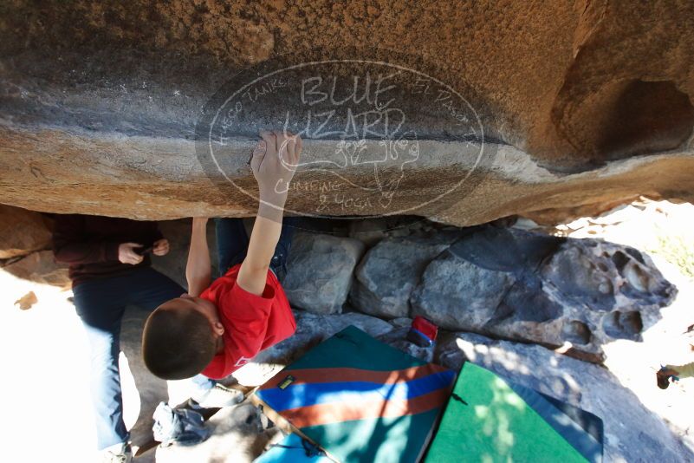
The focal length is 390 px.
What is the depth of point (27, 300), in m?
2.199
